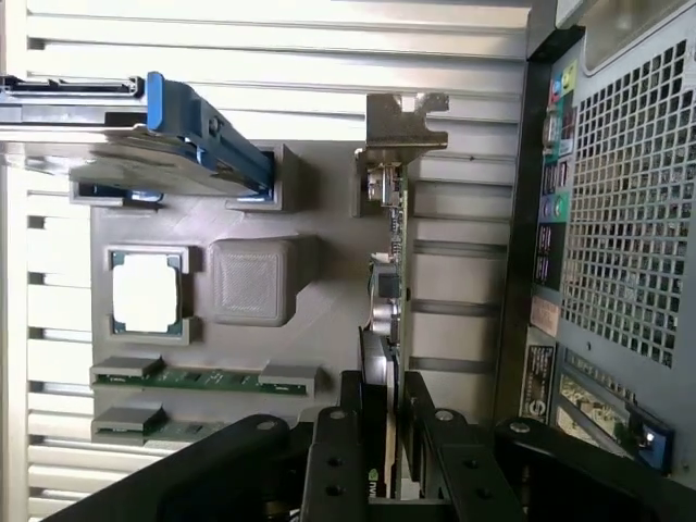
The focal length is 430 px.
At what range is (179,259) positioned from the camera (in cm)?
27.5

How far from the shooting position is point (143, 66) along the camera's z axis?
0.29 metres

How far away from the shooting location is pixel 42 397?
30.8cm

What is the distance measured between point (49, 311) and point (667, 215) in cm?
36.2

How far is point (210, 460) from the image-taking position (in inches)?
3.44

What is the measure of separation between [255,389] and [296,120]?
0.580ft

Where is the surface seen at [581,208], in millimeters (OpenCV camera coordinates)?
(117, -29, 212)

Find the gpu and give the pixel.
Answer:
[389,273]

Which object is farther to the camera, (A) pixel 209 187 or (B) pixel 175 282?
(B) pixel 175 282

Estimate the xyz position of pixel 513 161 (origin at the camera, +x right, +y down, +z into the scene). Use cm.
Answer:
(10.8, -6.8, 27.7)

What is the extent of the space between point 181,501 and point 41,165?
17.7 centimetres

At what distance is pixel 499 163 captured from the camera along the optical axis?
27.8 centimetres

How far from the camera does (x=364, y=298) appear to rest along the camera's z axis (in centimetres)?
28.3

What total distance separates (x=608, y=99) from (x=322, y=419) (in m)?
0.19

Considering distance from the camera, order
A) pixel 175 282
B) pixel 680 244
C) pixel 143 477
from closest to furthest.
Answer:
pixel 143 477, pixel 680 244, pixel 175 282

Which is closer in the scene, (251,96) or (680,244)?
(680,244)

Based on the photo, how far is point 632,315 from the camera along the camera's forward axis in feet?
0.54

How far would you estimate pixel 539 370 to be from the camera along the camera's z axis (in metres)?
0.27
